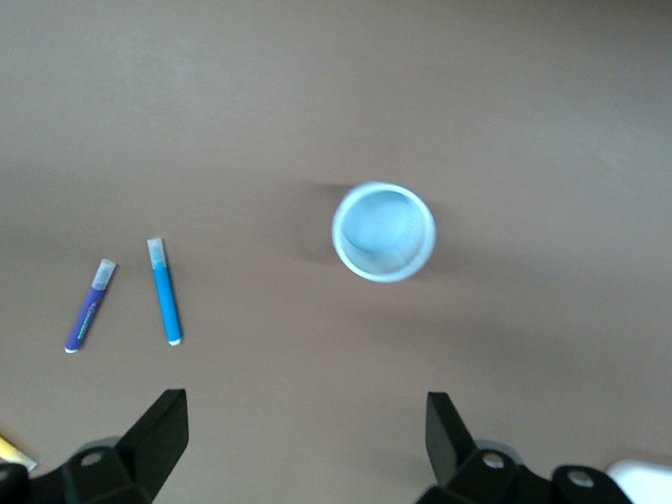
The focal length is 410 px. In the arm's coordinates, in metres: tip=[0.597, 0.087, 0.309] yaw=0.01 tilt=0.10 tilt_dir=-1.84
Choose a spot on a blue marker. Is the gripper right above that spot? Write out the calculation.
Blue marker: at (162, 277)
Spot straight below the gripper: (334, 247)
Gap right in the picture ≈ -0.201 m
Gap up in the picture ≈ -0.034 m
Picture right, in the arm's axes = (cos(yaw), sin(yaw)) = (cos(0.01), sin(0.01)) = (1.000, 0.010)
Picture up, in the arm's axes = (-sin(yaw), cos(yaw)) = (-0.010, 1.000)
Move = gap right × picture right + gap up × picture up = -0.201 × (1.000, 0.010) + (-0.034) × (-0.010, 1.000) = (-0.201, -0.036) m
Goal = tip + move = (0.597, 0.087) + (-0.201, -0.036) = (0.396, 0.051) m
Length of the move = √((-0.201)² + (-0.036)²) = 0.204 m
Lined up (within 0.02 m)? 0.204 ≥ 0.02, so no
